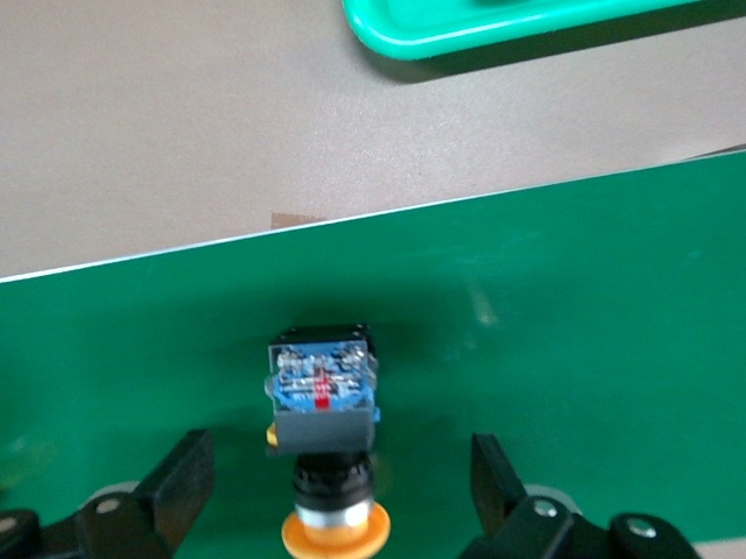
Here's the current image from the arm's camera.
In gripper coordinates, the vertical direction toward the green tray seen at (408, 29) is up.
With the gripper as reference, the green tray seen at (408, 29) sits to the right.
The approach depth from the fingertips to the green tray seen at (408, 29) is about 7 cm.
